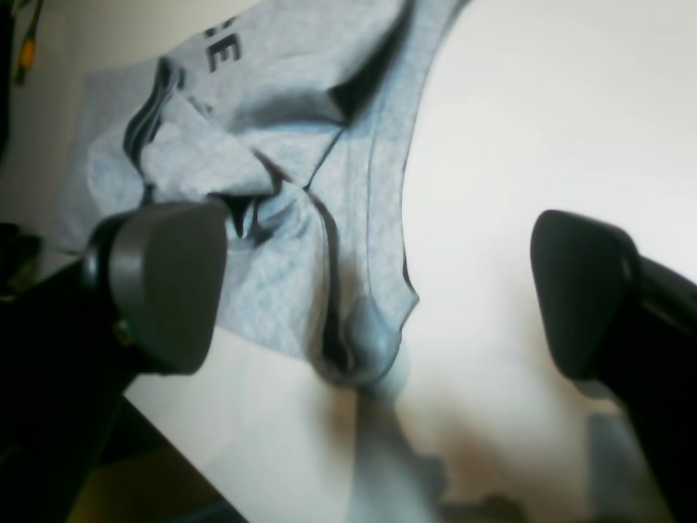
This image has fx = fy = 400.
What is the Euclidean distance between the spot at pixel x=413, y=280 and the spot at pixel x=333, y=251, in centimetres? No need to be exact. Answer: 5 cm or so.
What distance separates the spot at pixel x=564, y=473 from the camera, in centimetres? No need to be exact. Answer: The spot at pixel x=564, y=473 sits about 13 cm away.
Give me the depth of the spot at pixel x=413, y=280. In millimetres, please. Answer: I'd say 183 mm.
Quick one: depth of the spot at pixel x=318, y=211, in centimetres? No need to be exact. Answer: It's 22 cm away.
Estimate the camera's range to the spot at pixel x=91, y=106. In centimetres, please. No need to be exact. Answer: Somewhere near 49 cm.
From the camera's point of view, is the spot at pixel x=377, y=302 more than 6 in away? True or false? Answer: true
